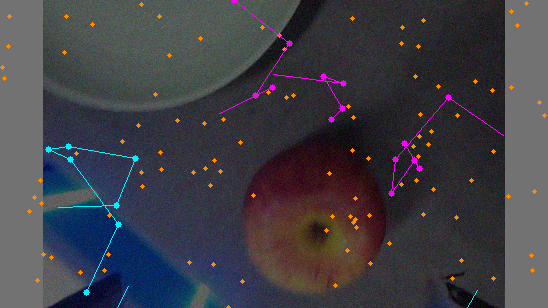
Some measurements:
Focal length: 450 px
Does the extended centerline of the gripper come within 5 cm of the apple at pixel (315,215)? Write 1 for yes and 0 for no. 1
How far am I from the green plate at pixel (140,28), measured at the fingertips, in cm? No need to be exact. 19
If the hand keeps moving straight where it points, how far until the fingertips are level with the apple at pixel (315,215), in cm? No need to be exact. 8
